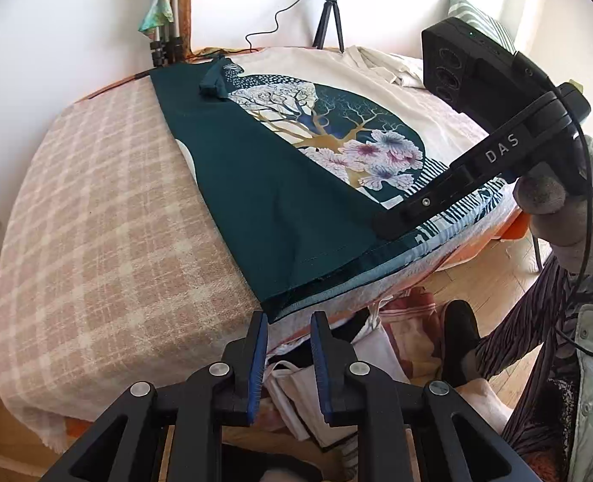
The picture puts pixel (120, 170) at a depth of 8.8 inches.
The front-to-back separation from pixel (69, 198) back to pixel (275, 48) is 11.9 inches.
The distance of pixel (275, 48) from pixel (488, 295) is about 36.0 inches.
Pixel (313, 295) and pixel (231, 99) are 11.3 inches apart.
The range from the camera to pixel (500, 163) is 4.2 inches.
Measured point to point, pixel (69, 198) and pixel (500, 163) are 14.4 inches apart.
